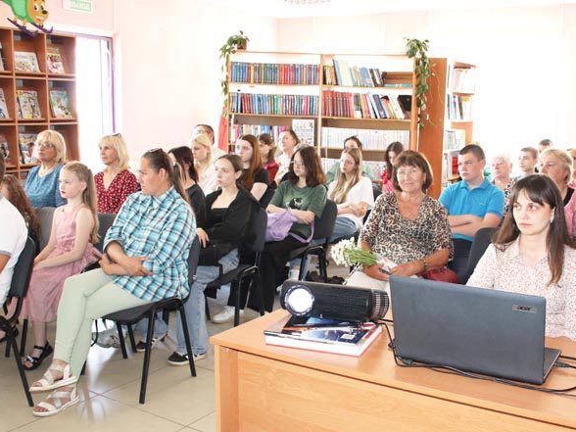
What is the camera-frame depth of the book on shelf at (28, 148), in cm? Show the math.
Edge pixels: (27, 132), (27, 163)
Real size parallel to the image plane ≈ 29.8 cm
Size in the image = 163 - 132 = 31 px
Focal length ≈ 660 px
Depth = focal length × real size / size in the image = 660 × 29.8 / 31 = 634.5 cm
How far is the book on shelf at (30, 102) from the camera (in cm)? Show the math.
Edge pixels: (28, 89), (28, 119)
Real size parallel to the image plane ≈ 28.8 cm
Size in the image = 119 - 89 = 30 px
Depth = focal length × real size / size in the image = 660 × 28.8 / 30 = 633.6 cm
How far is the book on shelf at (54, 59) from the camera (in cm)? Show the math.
Edge pixels: (53, 46), (56, 74)
Real size parallel to the image plane ≈ 27.7 cm
Size in the image = √((56 - 53)² + (74 - 46)²) = 28 px
Depth = focal length × real size / size in the image = 660 × 27.7 / 28 = 652.9 cm
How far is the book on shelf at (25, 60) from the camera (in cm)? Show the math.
Edge pixels: (13, 62), (38, 62)
Real size parallel to the image plane ≈ 23.6 cm
Size in the image = 38 - 13 = 25 px
Depth = focal length × real size / size in the image = 660 × 23.6 / 25 = 623.0 cm
